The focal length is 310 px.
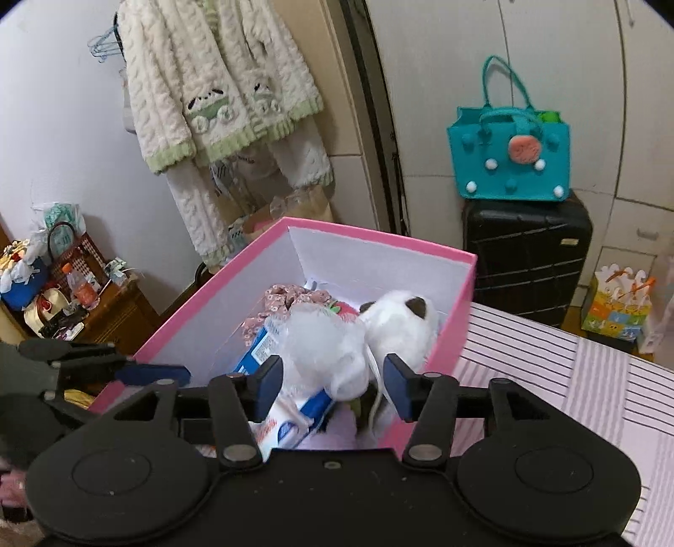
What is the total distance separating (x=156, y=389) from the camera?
0.080m

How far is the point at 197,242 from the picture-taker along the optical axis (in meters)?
0.863

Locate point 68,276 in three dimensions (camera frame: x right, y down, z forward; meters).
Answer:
(-0.833, -0.052, 0.731)

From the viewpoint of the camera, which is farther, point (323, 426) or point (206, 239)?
point (206, 239)

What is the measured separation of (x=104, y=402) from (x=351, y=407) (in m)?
0.207

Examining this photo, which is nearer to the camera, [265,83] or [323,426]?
[323,426]

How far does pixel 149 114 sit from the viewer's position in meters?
0.569

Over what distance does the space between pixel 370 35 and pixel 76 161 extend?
45.24 inches

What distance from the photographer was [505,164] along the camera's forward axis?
1.970ft

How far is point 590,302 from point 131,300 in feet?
5.136

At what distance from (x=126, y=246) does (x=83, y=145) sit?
1.618 ft

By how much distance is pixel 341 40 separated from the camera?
77.6cm

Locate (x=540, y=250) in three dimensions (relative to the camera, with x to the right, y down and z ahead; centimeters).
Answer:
(52.0, -10.5, 65.2)

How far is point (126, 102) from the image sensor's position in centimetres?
90.1

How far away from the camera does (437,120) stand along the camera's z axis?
743 mm

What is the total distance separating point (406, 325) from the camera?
0.235 m

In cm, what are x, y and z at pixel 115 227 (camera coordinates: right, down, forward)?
(-91.6, -27.6, 108.3)

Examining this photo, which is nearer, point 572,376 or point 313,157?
point 572,376

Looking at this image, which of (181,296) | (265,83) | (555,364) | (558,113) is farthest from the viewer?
(181,296)

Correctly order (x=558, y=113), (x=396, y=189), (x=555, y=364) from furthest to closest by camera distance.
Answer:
(x=396, y=189)
(x=558, y=113)
(x=555, y=364)

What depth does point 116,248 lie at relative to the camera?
110.5 cm

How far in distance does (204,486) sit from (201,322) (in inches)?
9.87

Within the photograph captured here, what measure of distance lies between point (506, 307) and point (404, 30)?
0.827 metres
